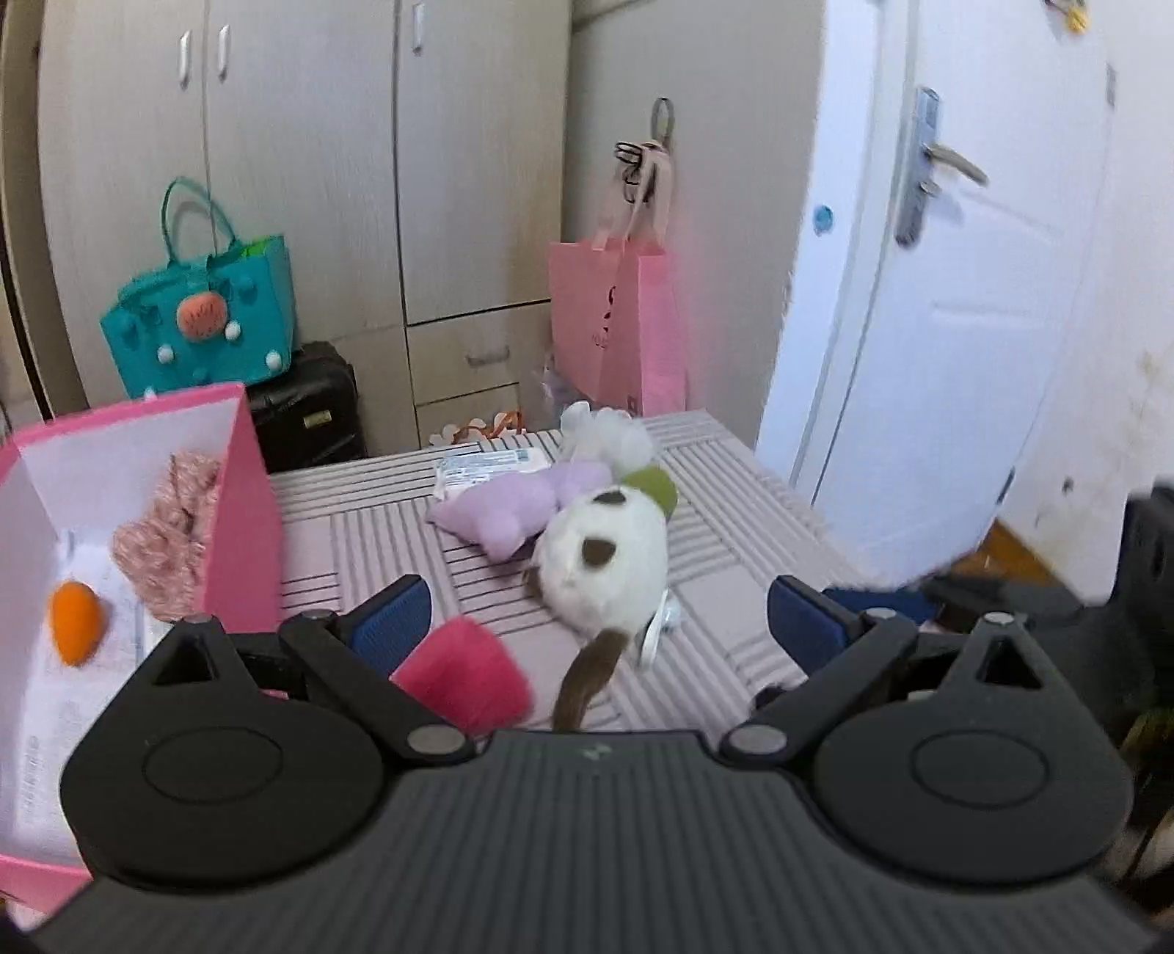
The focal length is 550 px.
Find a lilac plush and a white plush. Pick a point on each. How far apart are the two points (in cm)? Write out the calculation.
Lilac plush: at (514, 511), depth ~ 30.1 cm
White plush: at (606, 569), depth ~ 26.3 cm
Offset across the image ~ 5.6 cm
Depth offset = 30.1 - 26.3 = 3.8 cm
Distance = sqrt(offset across the image**2 + depth offset**2) = sqrt(5.6**2 + 3.8**2) = 6.8 cm
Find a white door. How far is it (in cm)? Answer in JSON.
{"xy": [932, 331], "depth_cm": 71.9}
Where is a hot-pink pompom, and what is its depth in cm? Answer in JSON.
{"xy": [470, 679], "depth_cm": 22.7}
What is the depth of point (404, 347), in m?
1.070
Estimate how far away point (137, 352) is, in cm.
61.0
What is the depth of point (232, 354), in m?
0.712
